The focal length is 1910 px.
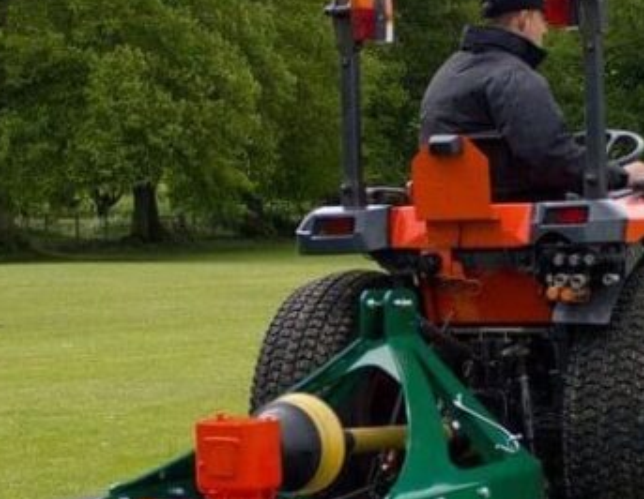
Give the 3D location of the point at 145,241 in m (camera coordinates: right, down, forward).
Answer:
(-5.02, -0.24, 54.45)

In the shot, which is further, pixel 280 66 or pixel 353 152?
pixel 280 66

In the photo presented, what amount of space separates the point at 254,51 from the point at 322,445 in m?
43.5

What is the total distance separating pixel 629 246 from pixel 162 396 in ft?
23.6

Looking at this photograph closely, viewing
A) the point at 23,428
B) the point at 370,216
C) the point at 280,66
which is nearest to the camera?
the point at 370,216

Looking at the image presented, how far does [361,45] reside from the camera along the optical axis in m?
7.60

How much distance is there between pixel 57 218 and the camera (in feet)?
176

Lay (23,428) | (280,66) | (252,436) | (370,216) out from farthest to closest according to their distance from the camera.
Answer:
(280,66)
(23,428)
(370,216)
(252,436)

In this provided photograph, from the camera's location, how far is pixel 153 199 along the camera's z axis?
180 ft

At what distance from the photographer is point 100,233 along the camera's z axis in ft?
182

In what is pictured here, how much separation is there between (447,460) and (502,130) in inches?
53.3

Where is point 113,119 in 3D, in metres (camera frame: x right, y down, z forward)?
(-4.74, -2.97, 43.71)

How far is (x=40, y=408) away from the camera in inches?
511

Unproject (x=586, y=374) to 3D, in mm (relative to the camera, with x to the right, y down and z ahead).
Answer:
(917, 432, 6597)

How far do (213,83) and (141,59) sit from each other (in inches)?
83.2

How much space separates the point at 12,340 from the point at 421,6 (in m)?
40.6

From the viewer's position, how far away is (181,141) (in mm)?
45246

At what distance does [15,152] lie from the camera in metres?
44.6

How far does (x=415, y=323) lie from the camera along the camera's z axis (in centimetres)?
686

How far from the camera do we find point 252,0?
172ft

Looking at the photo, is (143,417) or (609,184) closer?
(609,184)

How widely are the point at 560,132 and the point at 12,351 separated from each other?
11.3 meters

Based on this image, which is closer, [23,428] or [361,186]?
[361,186]
